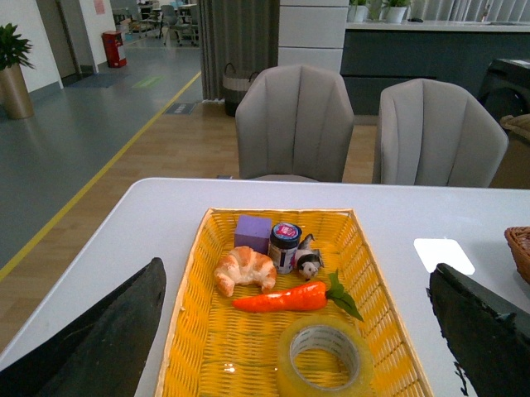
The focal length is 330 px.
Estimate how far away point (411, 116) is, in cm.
105.6
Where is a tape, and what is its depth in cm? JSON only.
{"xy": [332, 335], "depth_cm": 41.2}
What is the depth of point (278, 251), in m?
0.515
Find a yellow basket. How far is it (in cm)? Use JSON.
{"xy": [219, 353], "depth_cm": 42.2}
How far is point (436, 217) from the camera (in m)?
0.724
